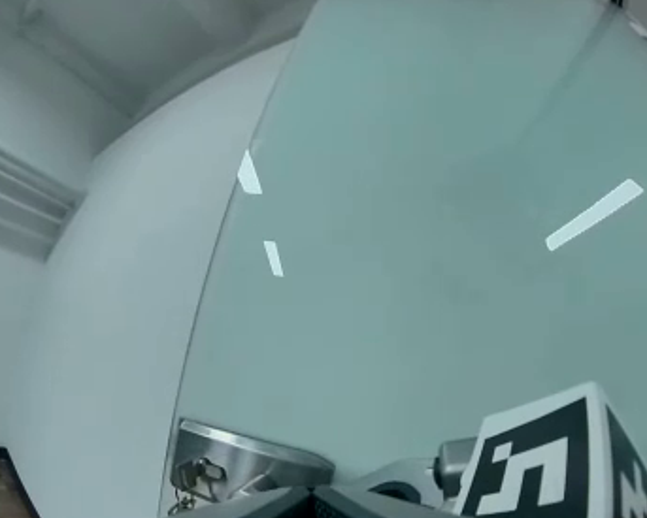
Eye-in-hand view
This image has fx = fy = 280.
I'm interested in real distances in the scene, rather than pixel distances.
Can you estimate how far the spot at pixel (119, 132) is from the spot at pixel (57, 223)? Roughly is fine. Tell me briefly. Somewhere around 1.0m.
For the log: distance between the spot at pixel (99, 112) and the spot at pixel (325, 409)? Roughly is fine. Tell me briefly. Roughly 3.0m.
The spot at pixel (99, 112) nearer to the lens than the spot at pixel (244, 449)? Reply YES or NO. NO
What's the z-distance of the spot at pixel (57, 223) from the camera? Roughly is fine. Tell me briefly. About 1.7m.
